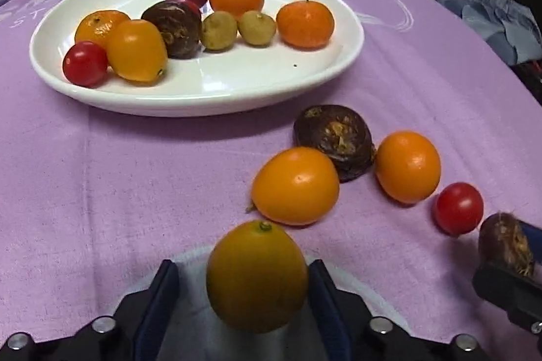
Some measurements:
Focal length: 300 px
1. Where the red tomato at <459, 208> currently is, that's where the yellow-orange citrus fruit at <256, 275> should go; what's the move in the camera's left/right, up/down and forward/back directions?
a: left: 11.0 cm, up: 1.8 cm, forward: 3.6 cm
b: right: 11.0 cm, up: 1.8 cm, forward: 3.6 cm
b
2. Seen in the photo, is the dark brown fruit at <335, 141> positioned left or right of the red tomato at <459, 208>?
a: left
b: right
a
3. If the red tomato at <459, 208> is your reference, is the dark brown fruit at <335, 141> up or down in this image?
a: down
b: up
b
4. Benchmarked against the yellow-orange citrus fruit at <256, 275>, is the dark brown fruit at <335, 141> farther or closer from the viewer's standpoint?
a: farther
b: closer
a
